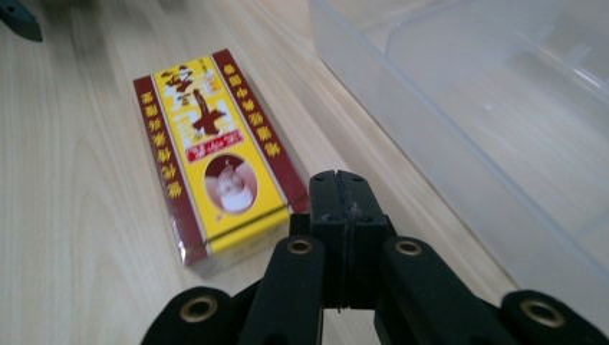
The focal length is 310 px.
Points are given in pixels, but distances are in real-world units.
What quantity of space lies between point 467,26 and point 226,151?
138mm

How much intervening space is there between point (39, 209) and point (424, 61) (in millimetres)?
222

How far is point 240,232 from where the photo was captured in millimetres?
129

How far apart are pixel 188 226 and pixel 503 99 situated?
0.624 feet

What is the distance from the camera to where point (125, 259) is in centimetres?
14.9

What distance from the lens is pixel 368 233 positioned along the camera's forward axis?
0.073m

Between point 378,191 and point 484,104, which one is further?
point 484,104

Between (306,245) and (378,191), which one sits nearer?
(306,245)

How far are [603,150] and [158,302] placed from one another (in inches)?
9.31

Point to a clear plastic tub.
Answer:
[487, 108]

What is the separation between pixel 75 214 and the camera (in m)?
0.163

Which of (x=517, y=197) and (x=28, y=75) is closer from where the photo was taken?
(x=517, y=197)

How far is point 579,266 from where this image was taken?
3.81 inches

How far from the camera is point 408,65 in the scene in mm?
164

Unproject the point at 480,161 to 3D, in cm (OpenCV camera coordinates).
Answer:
(6.5, -0.4, 11.5)

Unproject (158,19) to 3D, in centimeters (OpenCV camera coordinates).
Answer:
(-11.9, -12.5, 25.3)

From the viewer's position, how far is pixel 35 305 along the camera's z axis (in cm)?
14.0

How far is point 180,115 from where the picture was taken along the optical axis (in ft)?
0.533
